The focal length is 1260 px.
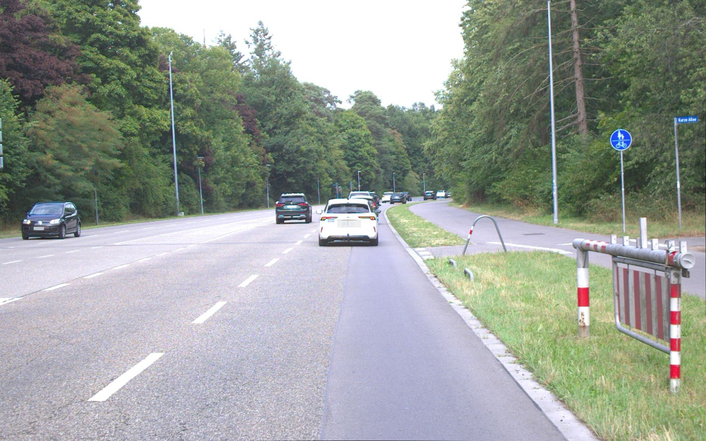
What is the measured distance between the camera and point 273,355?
12.4m

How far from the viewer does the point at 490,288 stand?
19.3 metres

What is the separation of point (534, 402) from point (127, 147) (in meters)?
71.4

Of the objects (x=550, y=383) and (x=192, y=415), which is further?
(x=550, y=383)

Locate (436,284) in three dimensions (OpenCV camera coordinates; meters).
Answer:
(1.49, 1.18, 21.87)

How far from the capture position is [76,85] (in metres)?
72.7

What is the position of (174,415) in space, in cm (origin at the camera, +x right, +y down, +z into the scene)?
(-126, 142, 904)

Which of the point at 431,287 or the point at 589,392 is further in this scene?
the point at 431,287

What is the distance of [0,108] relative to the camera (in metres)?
65.9

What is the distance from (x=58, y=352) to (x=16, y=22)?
6382 cm

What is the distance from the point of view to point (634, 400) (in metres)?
8.87

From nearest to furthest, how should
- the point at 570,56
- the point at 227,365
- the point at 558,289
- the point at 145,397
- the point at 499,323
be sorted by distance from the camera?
the point at 145,397 → the point at 227,365 → the point at 499,323 → the point at 558,289 → the point at 570,56

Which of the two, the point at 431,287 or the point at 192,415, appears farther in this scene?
the point at 431,287

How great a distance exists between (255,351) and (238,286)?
890 cm

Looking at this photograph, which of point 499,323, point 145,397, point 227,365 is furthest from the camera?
point 499,323

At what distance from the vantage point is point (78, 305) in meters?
18.4

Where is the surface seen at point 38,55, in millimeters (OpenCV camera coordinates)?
(-17669, -9038, 71419)

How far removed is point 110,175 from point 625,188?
1636 inches

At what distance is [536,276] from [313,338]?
29.1 feet

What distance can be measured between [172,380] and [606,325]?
227 inches

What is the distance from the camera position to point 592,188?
47.6 meters

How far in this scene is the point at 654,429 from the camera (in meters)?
8.07

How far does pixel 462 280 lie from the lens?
20.6 m
